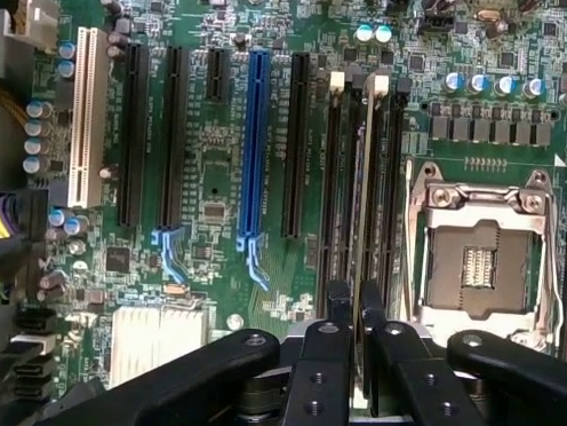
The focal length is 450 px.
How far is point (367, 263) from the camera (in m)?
0.225
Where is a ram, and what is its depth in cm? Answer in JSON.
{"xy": [365, 195], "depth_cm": 22.0}
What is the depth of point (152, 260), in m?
0.226
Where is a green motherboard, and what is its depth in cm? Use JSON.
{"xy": [238, 24], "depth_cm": 22.6}
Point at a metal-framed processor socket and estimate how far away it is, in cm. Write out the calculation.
Pixel: (481, 254)
Opposite edges: (423, 252), (554, 250)
Size in the image = sqrt((554 - 423)**2 + (252 - 250)**2) = 131 px
Real size ~ 6.7 cm
Depth = focal length * real size / size in the image = 450 * 6.7 / 131 = 23.0 cm
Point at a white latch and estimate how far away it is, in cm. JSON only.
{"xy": [381, 85], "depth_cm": 20.7}
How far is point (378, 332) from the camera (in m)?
0.113
